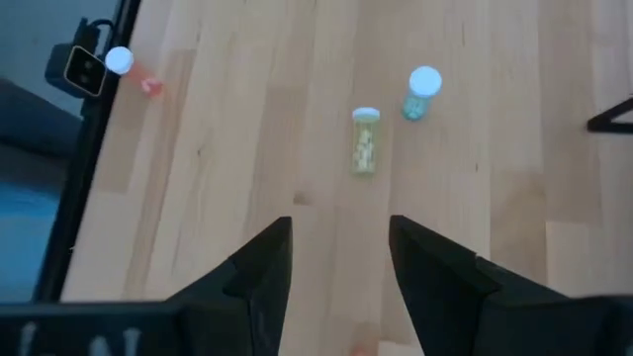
Would pushing the pink bottle at 122,64 to the right, as seen from the camera, move it toward the yellow bottle at 366,115? -> yes
Turn this picture through a full turn: is the pink bottle at 122,64 then on the right or left of it? -> left
